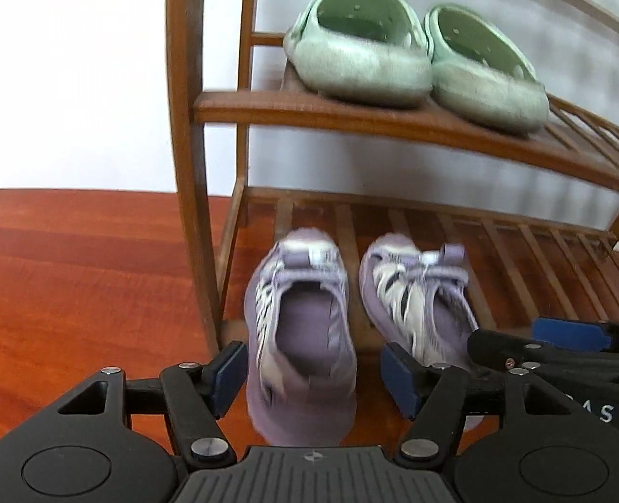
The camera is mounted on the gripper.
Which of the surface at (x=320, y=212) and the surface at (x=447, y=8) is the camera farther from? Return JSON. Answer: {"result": "surface at (x=320, y=212)"}
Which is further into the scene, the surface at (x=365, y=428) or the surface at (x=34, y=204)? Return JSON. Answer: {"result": "surface at (x=34, y=204)"}
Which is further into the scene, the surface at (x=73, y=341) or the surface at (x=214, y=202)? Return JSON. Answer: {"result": "surface at (x=214, y=202)"}
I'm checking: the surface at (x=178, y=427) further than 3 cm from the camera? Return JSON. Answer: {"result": true}
